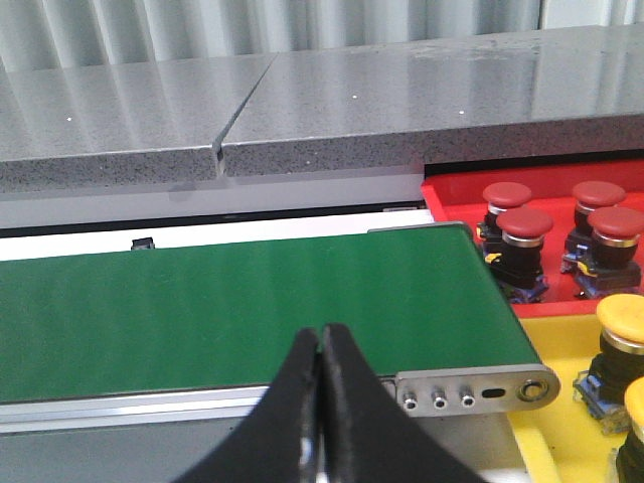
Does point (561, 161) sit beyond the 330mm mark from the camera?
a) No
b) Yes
b
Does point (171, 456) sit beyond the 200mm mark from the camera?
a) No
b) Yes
b
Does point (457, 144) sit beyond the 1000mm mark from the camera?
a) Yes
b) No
b
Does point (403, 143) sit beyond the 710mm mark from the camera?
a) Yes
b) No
b
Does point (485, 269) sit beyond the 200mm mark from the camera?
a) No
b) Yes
b
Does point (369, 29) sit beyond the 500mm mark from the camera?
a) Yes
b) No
a
